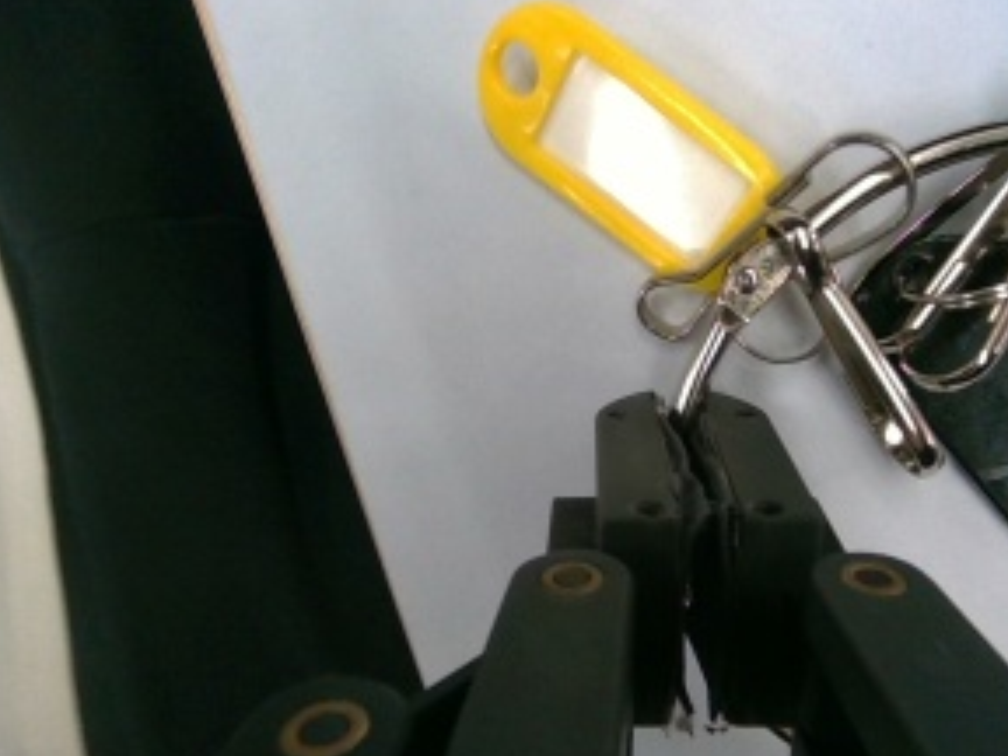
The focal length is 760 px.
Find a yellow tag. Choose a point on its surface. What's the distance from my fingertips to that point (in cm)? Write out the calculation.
Where the fingertips would meet: pixel (671, 456), depth ≈ 11.2 cm
Yellow tag: pixel (631, 148), depth ≈ 10.4 cm
Ahead = object depth - fingertip depth = 10.4 - 11.2 = -0.8 cm
Right of the fingertips ≈ -0.6 cm
Down from the fingertips ≈ -4.3 cm
Distance = sqrt(ahead^2 + right^2 + down^2) = sqrt((-0.8)^2 + (-0.6)^2 + (-4.3)^2) = 4.4 cm
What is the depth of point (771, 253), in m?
0.10
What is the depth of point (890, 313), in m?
0.10
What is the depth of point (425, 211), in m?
0.12
